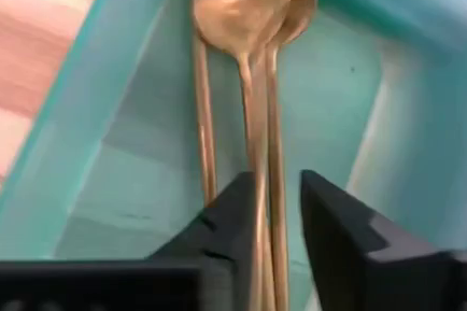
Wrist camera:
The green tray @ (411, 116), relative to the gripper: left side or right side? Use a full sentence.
Relative to the end effector, the green tray @ (411, 116) falls on the right.

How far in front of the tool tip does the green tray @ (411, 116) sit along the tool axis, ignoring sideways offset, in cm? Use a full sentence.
Along where the gripper points, the separation between its tips and the green tray @ (411, 116) is 6.7 centimeters.

